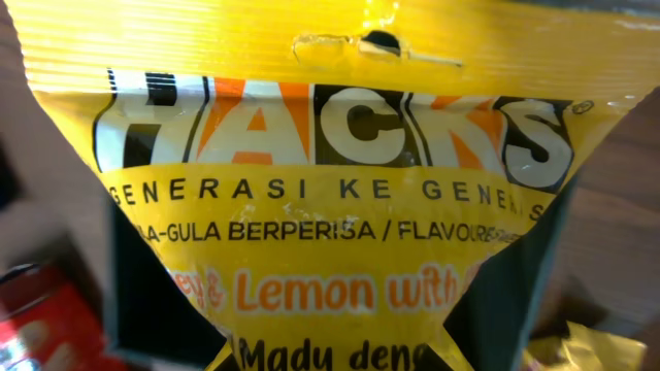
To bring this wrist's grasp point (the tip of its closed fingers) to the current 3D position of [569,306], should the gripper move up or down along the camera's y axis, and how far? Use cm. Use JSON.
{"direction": "down", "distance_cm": 4.4}

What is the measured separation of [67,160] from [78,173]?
1.2cm

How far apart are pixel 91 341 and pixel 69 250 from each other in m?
0.072

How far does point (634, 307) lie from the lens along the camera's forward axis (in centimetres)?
20.8

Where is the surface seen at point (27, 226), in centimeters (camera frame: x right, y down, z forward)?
(-23.4, 3.3, 25.9)

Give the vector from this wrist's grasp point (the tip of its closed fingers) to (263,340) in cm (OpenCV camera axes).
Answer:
(-1.1, -0.8, -3.7)

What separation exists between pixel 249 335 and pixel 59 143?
0.853 feet

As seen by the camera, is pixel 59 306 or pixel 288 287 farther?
pixel 59 306

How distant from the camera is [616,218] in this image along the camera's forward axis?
198mm

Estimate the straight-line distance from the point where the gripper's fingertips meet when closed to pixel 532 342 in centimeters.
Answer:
19.8

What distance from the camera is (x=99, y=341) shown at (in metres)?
0.261

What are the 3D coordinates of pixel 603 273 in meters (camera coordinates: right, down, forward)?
(0.172, 0.056, 0.206)

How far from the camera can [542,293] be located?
0.702 feet

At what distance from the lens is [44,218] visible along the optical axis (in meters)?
0.255

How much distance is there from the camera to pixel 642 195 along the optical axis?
19.3 centimetres

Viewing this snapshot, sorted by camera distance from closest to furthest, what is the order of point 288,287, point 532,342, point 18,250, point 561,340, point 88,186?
point 288,287, point 561,340, point 532,342, point 88,186, point 18,250

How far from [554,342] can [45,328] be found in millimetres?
338

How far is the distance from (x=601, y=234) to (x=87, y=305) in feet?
1.208

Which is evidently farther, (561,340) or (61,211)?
(61,211)

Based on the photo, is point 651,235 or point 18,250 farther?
point 18,250

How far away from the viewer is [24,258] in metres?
0.266

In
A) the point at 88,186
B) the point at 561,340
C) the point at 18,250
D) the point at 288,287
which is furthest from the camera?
the point at 18,250

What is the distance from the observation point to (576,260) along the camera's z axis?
206mm

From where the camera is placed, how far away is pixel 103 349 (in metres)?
0.263

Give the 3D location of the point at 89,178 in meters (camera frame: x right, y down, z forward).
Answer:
(-0.173, -0.004, 0.241)

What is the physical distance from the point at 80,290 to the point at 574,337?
34.5cm

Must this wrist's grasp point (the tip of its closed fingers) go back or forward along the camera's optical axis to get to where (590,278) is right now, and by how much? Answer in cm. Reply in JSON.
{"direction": "forward", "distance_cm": 11.3}
